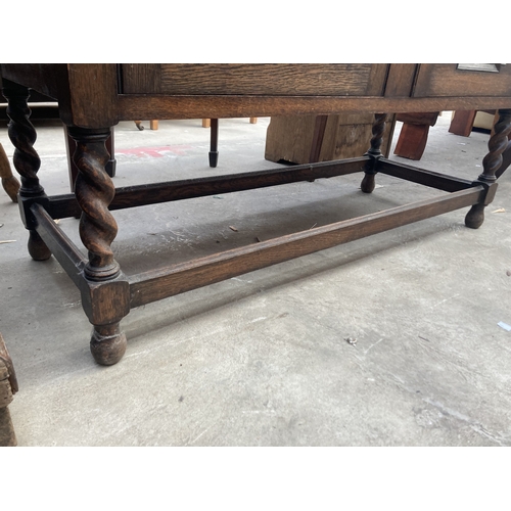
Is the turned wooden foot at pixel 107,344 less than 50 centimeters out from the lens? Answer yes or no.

no

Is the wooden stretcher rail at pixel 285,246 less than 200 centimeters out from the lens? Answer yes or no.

yes

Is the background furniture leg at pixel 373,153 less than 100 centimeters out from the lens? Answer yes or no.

no

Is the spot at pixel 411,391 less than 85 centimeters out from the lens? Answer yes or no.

no

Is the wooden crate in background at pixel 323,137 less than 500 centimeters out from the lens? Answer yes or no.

yes

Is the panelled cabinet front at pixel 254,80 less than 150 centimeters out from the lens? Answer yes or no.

yes

